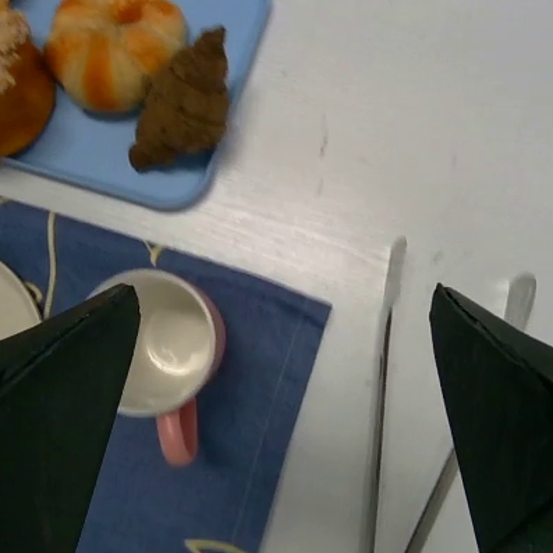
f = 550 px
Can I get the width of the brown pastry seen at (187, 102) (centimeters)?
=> about 6.1 centimeters
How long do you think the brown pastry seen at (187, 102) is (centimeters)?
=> about 10.1 centimeters
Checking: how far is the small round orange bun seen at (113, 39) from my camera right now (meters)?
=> about 0.404 meters
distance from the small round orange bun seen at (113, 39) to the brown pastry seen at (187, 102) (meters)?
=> about 0.086 meters
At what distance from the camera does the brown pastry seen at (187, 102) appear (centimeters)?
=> about 37.7 centimeters
